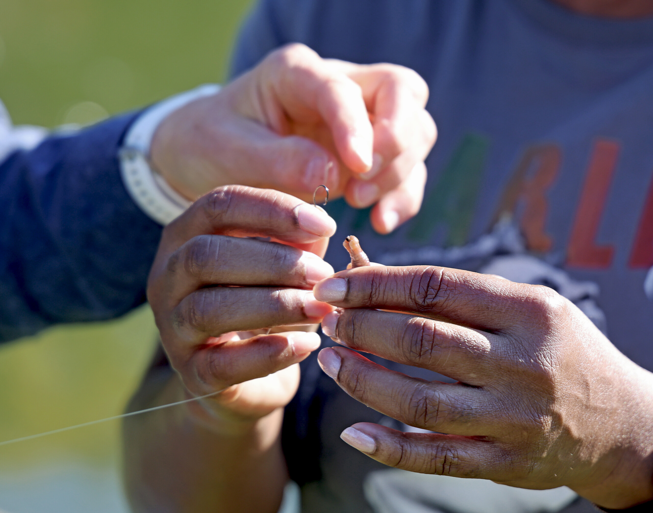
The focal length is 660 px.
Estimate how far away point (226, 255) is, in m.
0.225
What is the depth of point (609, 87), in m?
0.341
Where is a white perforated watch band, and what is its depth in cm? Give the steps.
Pixel: (140, 166)
Edges: (144, 211), (166, 99)
Size in the image = sqrt((166 - 144)**2 + (211 - 99)**2) = 114 px
True size ~ 5.3 cm
Distance = focal length * true size / size in the image = 660 * 5.3 / 114 = 30.7 cm
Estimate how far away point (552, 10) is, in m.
0.347
